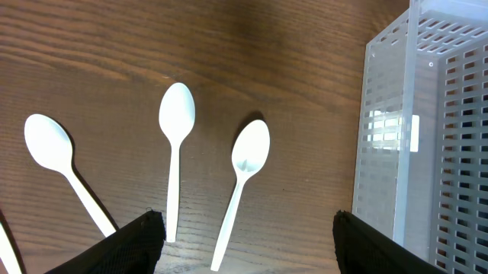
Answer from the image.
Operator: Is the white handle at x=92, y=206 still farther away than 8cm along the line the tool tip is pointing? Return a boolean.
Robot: true
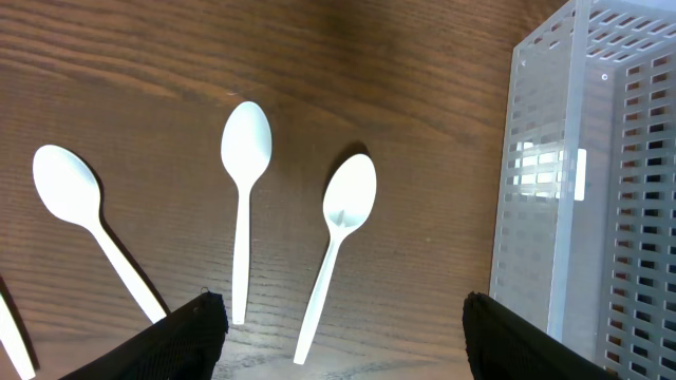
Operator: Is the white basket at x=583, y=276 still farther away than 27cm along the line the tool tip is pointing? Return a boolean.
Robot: false
